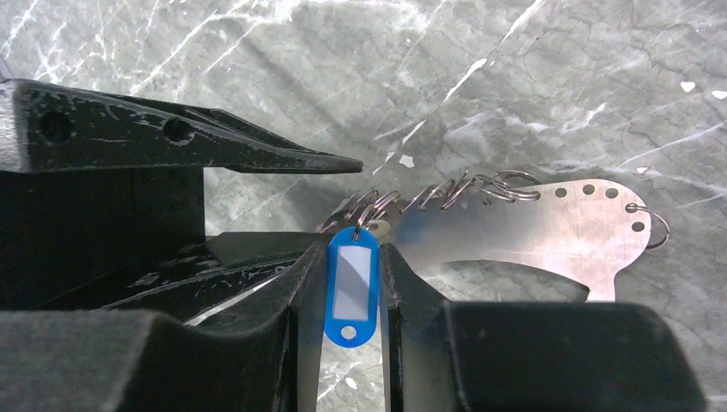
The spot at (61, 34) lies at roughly 34 centimeters from the camera.
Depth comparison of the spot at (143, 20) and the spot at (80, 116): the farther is the spot at (143, 20).
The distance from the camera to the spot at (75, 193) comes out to 11 centimeters.
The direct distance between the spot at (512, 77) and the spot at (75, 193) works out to 18 centimeters.
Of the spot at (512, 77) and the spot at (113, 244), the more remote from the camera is the spot at (512, 77).
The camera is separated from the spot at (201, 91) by 26 centimeters.
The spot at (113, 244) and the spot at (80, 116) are 5 centimeters apart.
